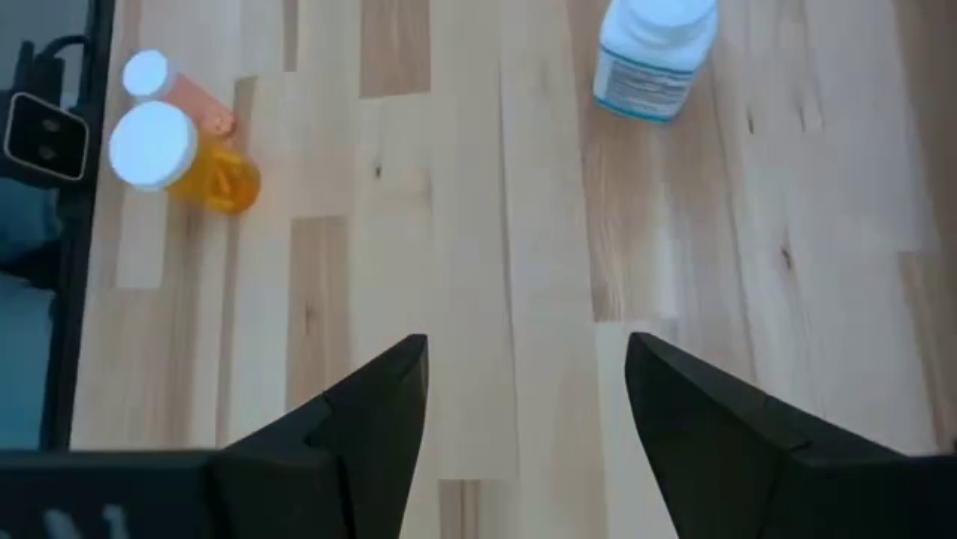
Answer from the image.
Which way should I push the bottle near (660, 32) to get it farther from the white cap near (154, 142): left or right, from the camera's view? Right
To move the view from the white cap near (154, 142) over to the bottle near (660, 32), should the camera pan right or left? Right
